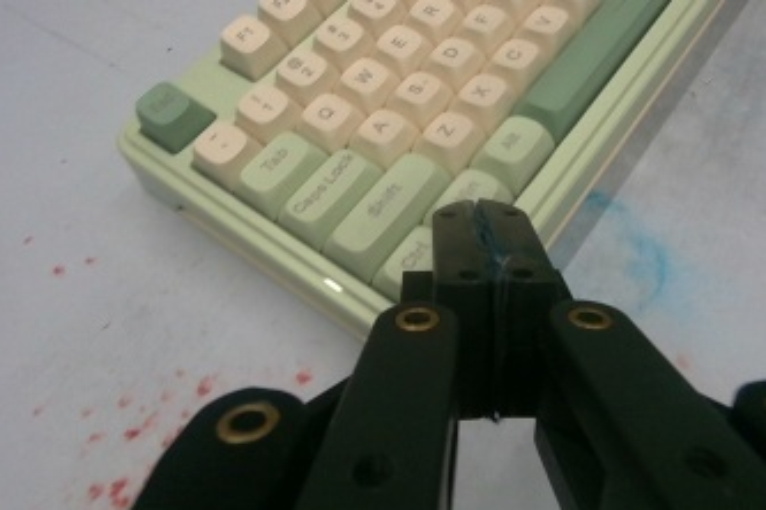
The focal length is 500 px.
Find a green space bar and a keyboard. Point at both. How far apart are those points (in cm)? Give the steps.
Green space bar: pixel (569, 86), depth: about 15.7 cm
Keyboard: pixel (362, 111), depth: about 16.3 cm
Gap across the image: about 6.7 cm
Depth gap = 16.3 - 15.7 = 0.6 cm
Distance = sqrt(gap across the image^2 + depth gap^2) = sqrt(6.7^2 + 0.6^2) = 6.7 cm
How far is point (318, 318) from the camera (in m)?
0.162
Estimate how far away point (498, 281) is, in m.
0.086
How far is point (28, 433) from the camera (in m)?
0.156
